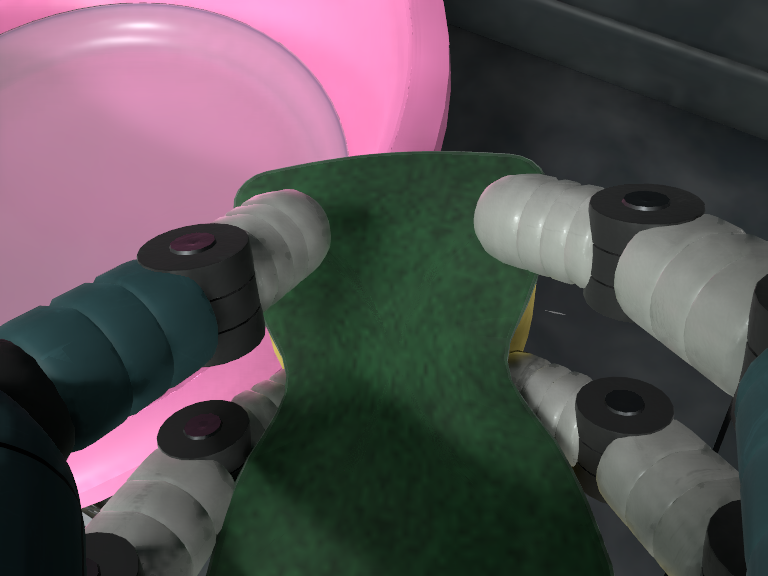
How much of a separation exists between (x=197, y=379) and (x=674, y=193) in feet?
0.425

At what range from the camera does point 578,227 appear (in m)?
0.108

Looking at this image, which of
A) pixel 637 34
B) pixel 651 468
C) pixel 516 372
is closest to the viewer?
pixel 651 468

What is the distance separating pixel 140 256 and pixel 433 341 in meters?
0.053

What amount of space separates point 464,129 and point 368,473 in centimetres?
27.3

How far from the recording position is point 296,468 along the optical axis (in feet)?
0.397

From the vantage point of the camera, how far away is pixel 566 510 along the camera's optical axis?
11.5cm

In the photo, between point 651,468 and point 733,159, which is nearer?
point 651,468

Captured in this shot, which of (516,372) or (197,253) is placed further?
(516,372)

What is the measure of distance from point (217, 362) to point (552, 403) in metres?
0.060

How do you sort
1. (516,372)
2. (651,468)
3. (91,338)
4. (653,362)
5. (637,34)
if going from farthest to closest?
(637,34) > (653,362) > (516,372) > (651,468) > (91,338)

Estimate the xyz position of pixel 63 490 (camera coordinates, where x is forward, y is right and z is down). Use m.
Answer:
(0.068, -0.030, 0.019)

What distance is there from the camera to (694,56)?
336 mm

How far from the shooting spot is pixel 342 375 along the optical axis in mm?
128

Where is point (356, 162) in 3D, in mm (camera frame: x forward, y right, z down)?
(152, -6, -27)

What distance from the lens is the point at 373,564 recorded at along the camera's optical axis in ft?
0.372

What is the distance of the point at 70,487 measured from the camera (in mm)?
70

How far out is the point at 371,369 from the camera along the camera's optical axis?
0.128 metres

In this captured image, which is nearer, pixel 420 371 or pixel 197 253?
pixel 197 253

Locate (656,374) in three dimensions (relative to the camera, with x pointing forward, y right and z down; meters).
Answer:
(0.302, 0.114, 0.036)

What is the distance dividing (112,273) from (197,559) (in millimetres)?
47

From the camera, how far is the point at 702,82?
345 mm

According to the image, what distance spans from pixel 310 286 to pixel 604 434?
0.194ft
